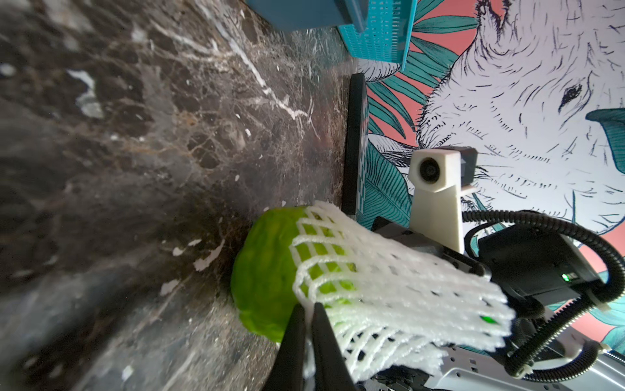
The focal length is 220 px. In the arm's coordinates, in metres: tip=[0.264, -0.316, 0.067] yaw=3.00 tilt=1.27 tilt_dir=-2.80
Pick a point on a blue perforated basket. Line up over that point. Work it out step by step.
Blue perforated basket: pixel (382, 44)
Spot straight below the gripper: (270, 306)
Gap right in the image ≈ 0.286 m
Gap up in the image ≈ 0.266 m
Image right, in the arm's axes = (cos(yaw), sin(yaw)) = (cos(3.00), sin(3.00)) = (-0.990, 0.141)
Image up, in the arm's axes = (-sin(yaw), cos(yaw)) = (-0.141, -0.990)
Move = gap right × image right + gap up × image up = 0.286 × (-0.990, 0.141) + 0.266 × (-0.141, -0.990) = (-0.321, -0.223) m
Goal = tip + move = (0.264, -0.316) + (-0.321, -0.223) = (-0.057, -0.539) m
Length of the move = √((-0.321)² + (-0.223)²) = 0.391 m
Lined up already (within 0.02 m)? 0.391 ≥ 0.02, so no
